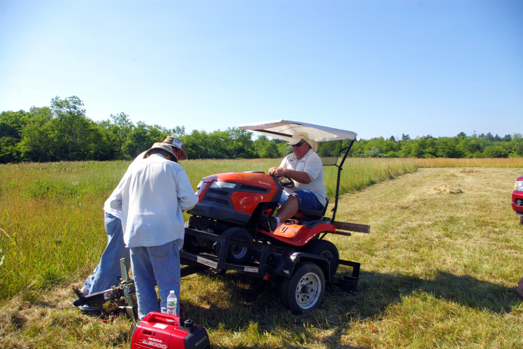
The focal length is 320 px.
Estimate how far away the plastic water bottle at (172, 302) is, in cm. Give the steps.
Edge pixels: (172, 290), (171, 314)
Physical size ≈ 18.2 cm
Size in pixels = sqrt((172 - 171)^2 + (314 - 290)^2) = 24 px
Distance = focal length * physical size / size in pixels = 320 * 18.2 / 24 = 242.7 cm
